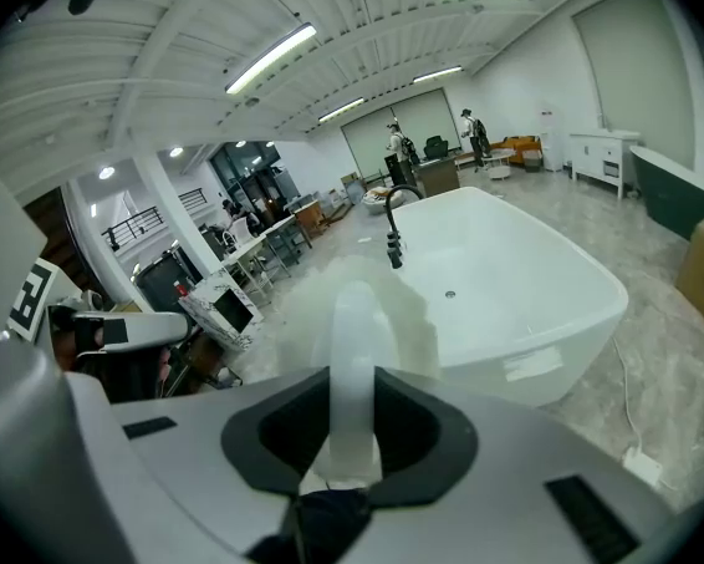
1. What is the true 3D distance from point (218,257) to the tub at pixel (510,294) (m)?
3.17 metres.
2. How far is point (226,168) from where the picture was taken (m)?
5.79 metres.
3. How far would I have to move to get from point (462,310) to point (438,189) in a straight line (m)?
1.79 metres.
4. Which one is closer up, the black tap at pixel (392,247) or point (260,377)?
The black tap at pixel (392,247).
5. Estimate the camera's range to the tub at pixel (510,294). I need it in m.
0.87 metres.
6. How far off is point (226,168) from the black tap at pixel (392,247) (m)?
8.19 metres.
